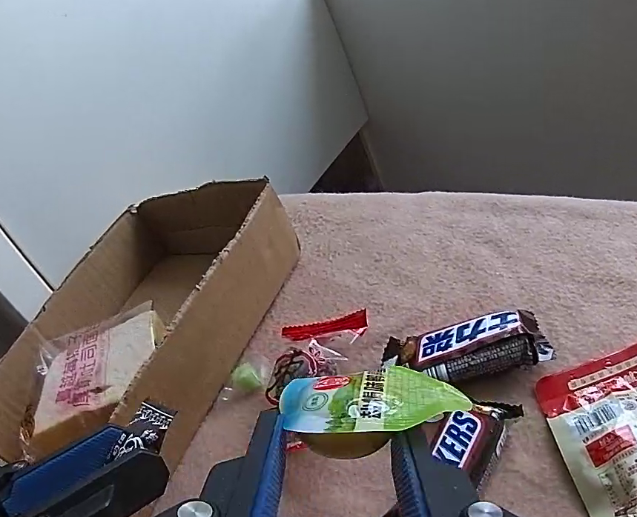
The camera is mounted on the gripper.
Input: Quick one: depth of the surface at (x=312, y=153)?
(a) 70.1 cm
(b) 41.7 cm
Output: a
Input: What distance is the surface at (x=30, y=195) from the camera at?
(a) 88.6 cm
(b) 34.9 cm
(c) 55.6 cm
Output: b
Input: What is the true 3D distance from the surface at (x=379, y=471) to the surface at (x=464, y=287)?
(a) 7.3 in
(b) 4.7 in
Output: b
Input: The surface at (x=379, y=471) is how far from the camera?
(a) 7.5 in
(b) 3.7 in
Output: a
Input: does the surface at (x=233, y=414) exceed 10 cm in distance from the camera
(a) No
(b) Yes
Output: b
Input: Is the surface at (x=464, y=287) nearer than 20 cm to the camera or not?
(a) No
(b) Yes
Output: a
